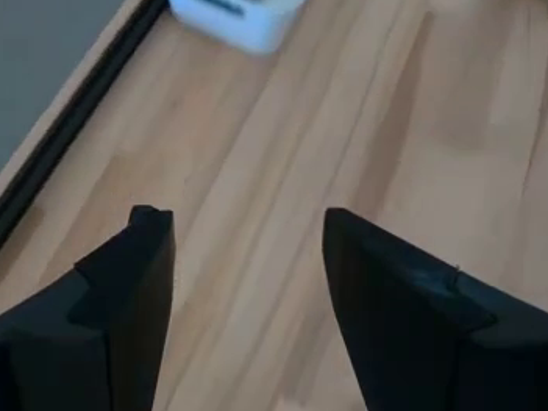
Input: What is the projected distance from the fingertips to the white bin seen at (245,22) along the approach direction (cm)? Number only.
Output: 37.7
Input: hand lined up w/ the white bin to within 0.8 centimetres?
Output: no
